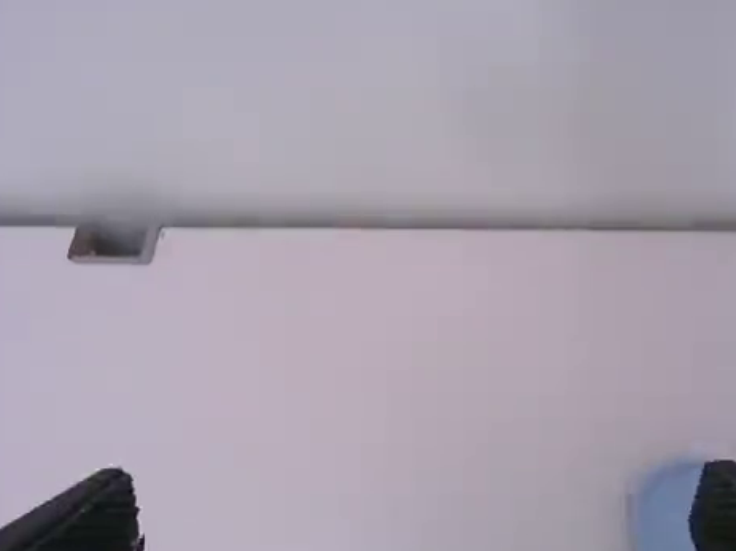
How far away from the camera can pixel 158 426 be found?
1.336 ft

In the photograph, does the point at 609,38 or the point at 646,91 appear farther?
the point at 646,91

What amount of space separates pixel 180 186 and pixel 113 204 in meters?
0.065

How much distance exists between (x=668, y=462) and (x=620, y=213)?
0.181 m

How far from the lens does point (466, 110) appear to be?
0.373 m

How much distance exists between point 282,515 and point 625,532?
0.200m

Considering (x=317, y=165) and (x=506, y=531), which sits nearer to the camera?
(x=506, y=531)

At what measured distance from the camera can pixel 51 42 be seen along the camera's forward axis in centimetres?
35.8

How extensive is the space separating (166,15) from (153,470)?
265 mm

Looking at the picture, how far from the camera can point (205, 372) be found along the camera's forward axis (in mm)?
422

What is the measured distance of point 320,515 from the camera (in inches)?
14.55

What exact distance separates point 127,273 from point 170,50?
17.9 centimetres

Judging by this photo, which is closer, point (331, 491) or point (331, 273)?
point (331, 491)

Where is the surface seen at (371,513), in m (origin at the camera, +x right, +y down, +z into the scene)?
(0.002, 0.140, 0.367)

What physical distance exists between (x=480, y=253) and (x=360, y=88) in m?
0.150

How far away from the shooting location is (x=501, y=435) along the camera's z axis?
14.99 inches

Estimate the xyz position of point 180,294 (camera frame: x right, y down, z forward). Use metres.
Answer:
(-0.133, 0.014, 0.454)

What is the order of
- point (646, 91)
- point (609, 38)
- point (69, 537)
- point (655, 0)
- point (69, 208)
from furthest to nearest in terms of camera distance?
point (69, 208) → point (646, 91) → point (609, 38) → point (655, 0) → point (69, 537)

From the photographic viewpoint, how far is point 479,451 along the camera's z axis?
0.377 metres

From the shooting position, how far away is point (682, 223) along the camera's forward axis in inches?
17.69

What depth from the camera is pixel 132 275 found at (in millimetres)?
465

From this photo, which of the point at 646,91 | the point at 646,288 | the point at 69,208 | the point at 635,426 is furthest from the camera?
the point at 69,208

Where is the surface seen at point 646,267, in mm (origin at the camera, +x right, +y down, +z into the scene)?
(196, -6, 426)
